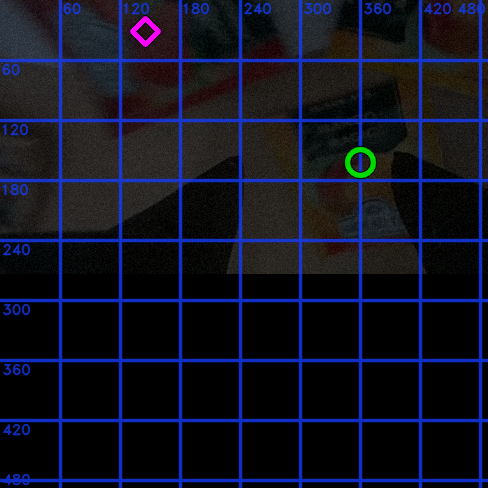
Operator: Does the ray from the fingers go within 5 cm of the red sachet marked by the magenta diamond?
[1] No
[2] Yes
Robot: 1
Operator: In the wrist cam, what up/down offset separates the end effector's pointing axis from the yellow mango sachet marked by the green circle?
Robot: Down by 0.5 cm.
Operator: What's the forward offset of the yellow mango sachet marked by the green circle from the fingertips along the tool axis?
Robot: 0.9 cm.
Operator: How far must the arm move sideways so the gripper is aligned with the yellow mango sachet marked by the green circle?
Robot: Right by 1.9 cm.
